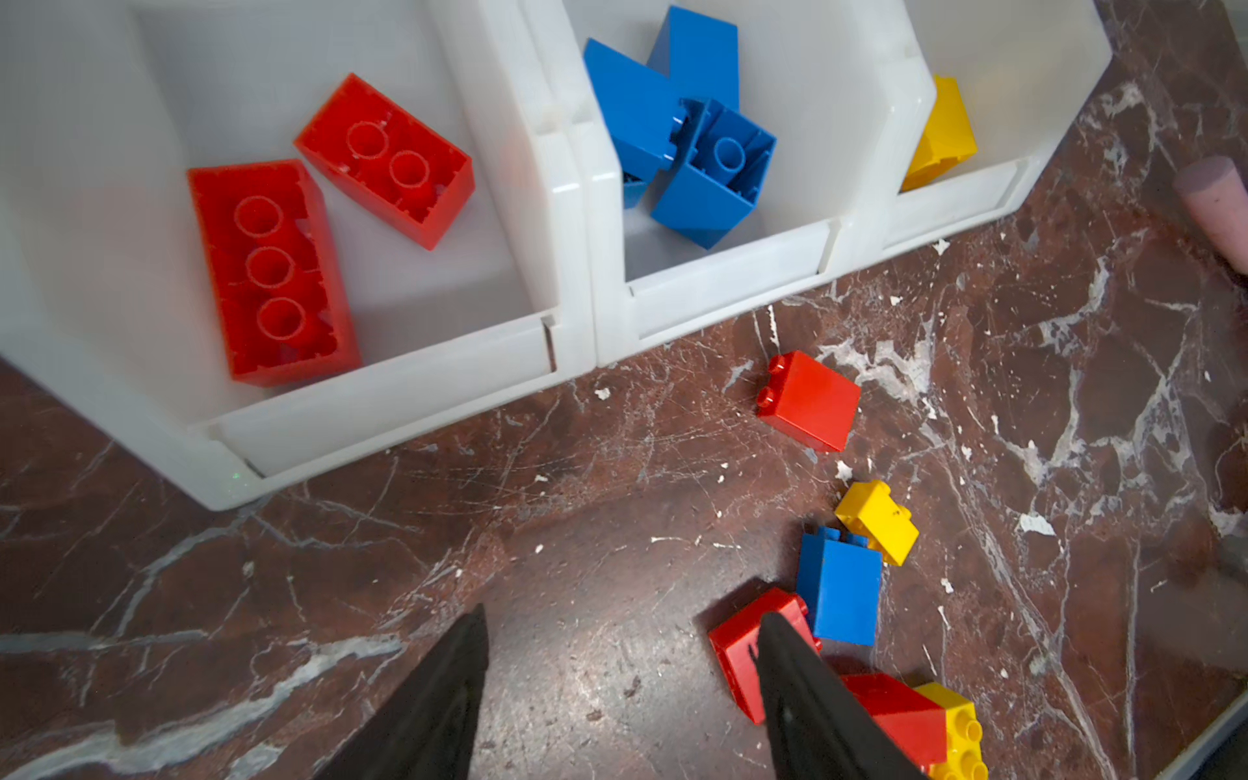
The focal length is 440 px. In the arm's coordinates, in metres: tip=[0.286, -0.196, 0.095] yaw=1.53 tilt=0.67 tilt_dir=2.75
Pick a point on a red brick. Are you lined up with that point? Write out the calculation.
Red brick: at (735, 649)
Spot straight below the gripper: (559, 558)
Offset right in the image ≈ 0.069 m
Offset up in the image ≈ -0.034 m
Image right, in the arm's axes = (cos(yaw), sin(yaw)) = (cos(1.53), sin(1.53)) = (0.041, 0.999)
Image up, in the arm's axes = (-sin(yaw), cos(yaw)) = (-0.999, 0.041)
Move = offset right * image right + offset up * image up = 0.069 * (0.041, 0.999) + (-0.034) * (-0.999, 0.041) = (0.037, 0.068) m
Goal = tip + move = (0.286, -0.196) + (0.037, 0.068) = (0.323, -0.128) m
Length of the move = sqrt(0.037^2 + 0.068^2) = 0.077 m
Lined up (within 0.02 m)? 0.077 >= 0.02, so no
